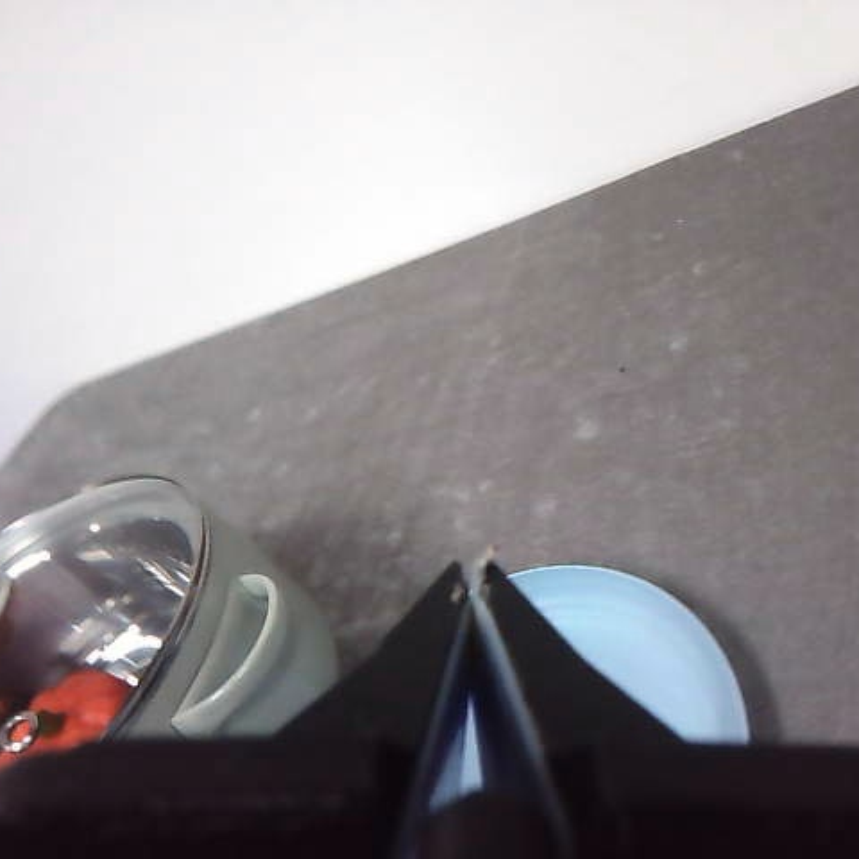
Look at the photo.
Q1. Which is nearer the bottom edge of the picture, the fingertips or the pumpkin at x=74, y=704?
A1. The pumpkin at x=74, y=704

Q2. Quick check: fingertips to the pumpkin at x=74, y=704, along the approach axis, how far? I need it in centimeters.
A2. 19.8 cm

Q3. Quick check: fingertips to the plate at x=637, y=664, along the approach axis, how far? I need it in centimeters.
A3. 19.8 cm

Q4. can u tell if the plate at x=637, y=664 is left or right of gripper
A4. Right

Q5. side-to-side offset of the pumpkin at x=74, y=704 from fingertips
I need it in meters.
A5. Left by 0.190 m

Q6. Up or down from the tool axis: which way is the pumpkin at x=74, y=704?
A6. Down

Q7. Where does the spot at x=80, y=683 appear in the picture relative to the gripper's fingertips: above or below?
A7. Below

